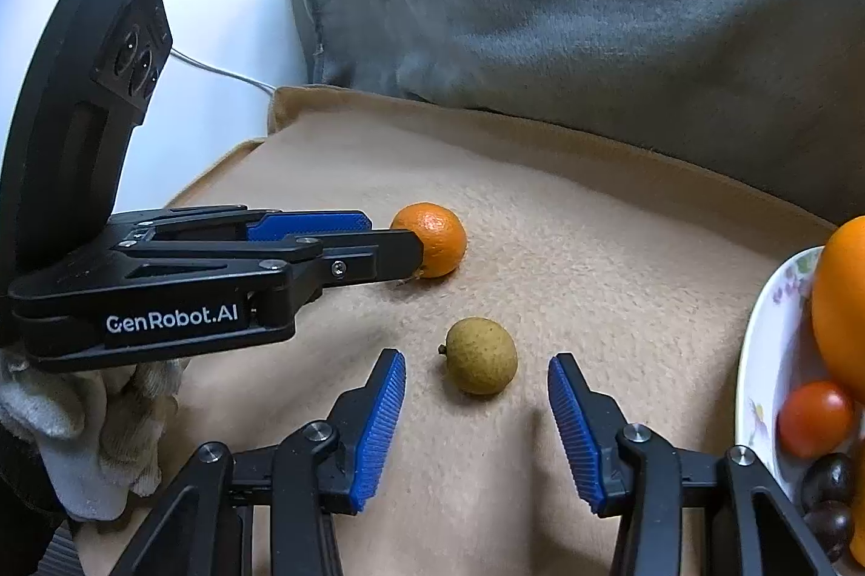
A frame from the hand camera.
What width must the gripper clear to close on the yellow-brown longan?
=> 2.6 centimetres
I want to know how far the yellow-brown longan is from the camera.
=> 12.9 centimetres
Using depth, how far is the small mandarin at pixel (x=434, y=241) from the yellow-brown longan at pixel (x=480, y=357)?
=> 5.9 centimetres
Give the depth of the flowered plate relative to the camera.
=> 10.1 centimetres
